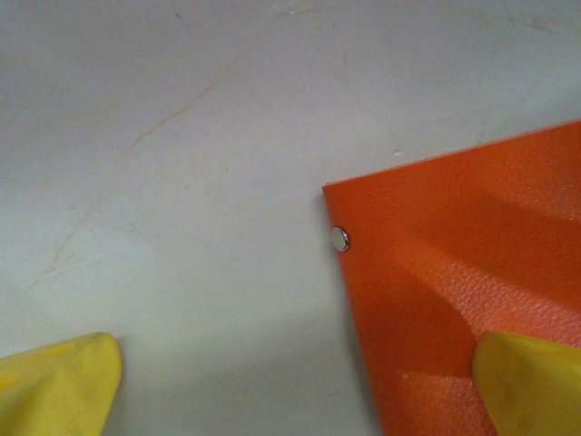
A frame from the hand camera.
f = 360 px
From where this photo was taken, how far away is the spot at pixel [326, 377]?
Roughly 100mm from the viewpoint.

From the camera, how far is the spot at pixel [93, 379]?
Depth: 83mm.

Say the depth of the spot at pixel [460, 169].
91mm, roughly.

